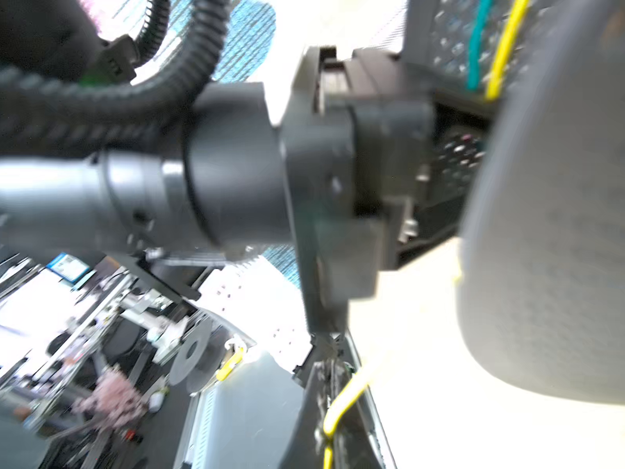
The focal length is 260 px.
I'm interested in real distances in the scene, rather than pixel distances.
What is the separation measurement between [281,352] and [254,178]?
0.374 m

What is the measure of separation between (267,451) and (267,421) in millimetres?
58

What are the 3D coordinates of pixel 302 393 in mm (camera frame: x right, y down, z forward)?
(-19, 323, 580)

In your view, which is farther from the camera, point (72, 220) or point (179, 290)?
point (179, 290)

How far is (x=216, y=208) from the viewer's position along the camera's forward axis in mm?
82

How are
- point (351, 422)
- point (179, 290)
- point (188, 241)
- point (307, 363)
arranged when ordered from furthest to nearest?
point (307, 363)
point (179, 290)
point (188, 241)
point (351, 422)

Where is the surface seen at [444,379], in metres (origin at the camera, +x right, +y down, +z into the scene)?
(0.207, 0.211, 0.401)

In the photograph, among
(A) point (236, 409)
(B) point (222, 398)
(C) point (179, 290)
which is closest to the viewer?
(C) point (179, 290)

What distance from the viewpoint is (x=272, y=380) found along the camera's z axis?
0.674m

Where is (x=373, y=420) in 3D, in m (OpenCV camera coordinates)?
(0.103, 0.292, 0.441)

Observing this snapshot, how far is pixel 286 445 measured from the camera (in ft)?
1.721

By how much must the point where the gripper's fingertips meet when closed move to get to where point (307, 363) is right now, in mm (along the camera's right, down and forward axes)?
(-12, 141, 327)

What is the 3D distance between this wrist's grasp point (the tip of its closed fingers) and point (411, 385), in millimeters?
416

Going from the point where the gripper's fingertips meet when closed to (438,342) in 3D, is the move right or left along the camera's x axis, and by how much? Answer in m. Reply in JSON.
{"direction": "right", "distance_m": 0.213}

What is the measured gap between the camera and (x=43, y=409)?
7.445 feet

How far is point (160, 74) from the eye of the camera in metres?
0.066

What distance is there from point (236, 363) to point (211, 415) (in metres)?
0.131

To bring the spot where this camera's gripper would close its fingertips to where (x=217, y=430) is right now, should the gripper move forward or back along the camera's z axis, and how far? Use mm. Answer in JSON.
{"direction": "forward", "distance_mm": 599}

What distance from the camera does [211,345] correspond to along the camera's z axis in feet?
2.809

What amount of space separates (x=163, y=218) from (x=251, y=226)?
26 mm

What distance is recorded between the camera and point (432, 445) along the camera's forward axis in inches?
14.21

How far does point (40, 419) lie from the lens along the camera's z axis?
2.223 meters

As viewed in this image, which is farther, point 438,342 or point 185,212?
point 438,342

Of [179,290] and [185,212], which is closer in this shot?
[185,212]

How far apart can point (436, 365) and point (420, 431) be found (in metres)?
0.092

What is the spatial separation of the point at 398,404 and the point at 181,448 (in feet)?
2.143

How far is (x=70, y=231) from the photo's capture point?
0.089 metres
